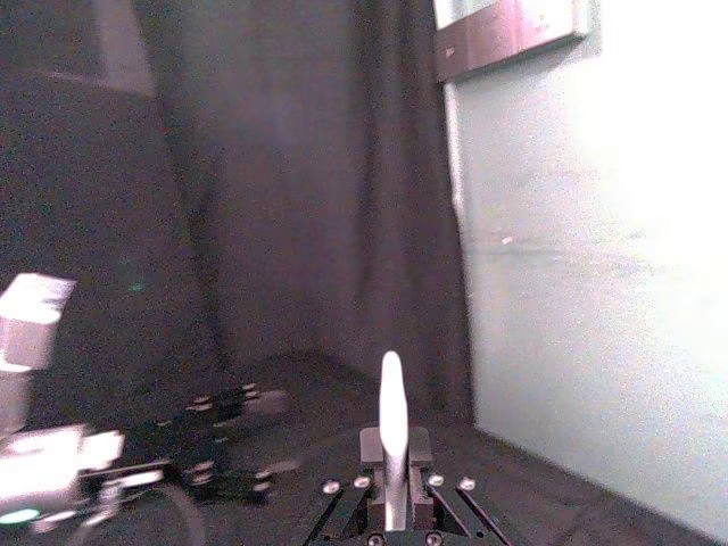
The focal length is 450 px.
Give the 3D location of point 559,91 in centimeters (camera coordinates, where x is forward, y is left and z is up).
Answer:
(68.4, -30.1, 28.1)

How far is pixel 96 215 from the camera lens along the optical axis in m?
0.69

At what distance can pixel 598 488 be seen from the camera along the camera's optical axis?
0.41 metres

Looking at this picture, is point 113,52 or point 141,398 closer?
point 113,52

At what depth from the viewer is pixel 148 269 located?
0.74 metres

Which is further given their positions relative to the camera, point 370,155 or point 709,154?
point 370,155

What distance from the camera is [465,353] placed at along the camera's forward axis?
901 millimetres

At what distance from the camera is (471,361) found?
0.91 meters

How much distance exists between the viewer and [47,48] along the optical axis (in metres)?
0.63

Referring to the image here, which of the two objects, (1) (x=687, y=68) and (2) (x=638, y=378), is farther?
(2) (x=638, y=378)

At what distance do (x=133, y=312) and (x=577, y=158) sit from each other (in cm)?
75.5

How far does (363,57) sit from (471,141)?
25.1 centimetres

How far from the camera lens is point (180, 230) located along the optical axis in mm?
756

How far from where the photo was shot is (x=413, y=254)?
891mm

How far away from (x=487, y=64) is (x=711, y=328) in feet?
1.68

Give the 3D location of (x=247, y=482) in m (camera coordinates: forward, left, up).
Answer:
(0.321, 0.084, -0.151)

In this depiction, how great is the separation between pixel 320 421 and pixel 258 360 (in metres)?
0.30
